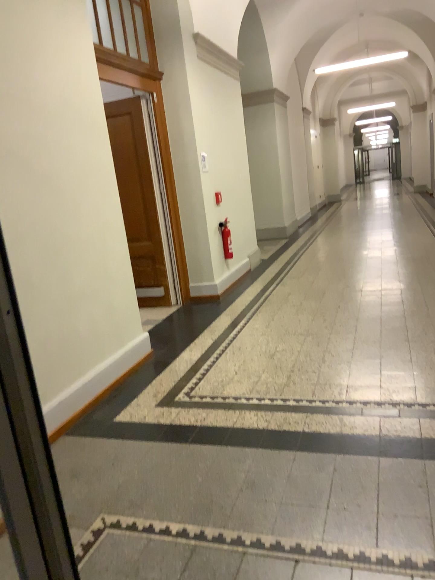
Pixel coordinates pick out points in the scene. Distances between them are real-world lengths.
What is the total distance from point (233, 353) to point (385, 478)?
1973 mm

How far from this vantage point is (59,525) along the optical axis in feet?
5.10

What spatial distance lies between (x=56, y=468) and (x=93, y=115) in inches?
95.4

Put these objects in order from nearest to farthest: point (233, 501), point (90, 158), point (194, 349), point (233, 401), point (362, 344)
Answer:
point (233, 501), point (233, 401), point (90, 158), point (362, 344), point (194, 349)

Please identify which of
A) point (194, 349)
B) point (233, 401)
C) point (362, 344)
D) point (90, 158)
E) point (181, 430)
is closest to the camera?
point (181, 430)

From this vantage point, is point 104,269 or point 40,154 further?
point 104,269

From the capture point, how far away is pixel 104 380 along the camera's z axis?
3461mm

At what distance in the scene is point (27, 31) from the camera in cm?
292

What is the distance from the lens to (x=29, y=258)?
9.27 feet

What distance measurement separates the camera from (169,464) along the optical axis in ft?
8.31

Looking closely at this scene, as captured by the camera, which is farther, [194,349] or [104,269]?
[194,349]

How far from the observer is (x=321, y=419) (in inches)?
109

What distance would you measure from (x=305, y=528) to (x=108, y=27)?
4.42 m

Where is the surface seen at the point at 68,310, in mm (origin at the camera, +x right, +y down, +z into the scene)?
(-964, 174, 3133)

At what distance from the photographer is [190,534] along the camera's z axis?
1.98 metres

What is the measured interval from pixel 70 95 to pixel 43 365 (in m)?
1.83

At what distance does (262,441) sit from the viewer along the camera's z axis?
2639mm

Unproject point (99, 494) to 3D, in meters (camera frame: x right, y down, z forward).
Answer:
(-0.56, 1.01, 2.33)

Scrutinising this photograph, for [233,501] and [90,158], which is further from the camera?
[90,158]

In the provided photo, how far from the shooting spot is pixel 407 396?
292 cm

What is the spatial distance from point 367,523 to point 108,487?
1.22m

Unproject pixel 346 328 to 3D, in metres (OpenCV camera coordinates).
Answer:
(1.16, 0.40, 4.28)

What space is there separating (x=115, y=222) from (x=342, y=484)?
8.29 feet
